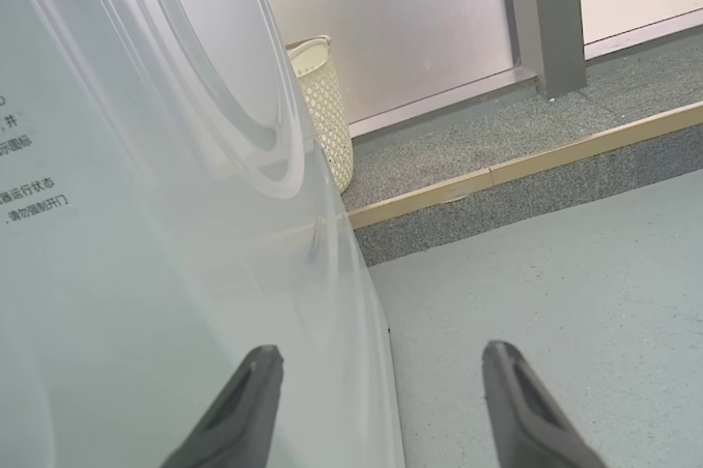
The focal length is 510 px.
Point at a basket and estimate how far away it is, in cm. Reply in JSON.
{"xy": [308, 53], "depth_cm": 77.6}
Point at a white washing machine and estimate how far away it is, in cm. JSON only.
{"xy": [27, 187], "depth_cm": 17.0}
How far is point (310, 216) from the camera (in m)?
0.450
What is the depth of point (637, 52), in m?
1.006
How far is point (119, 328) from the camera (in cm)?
20.3
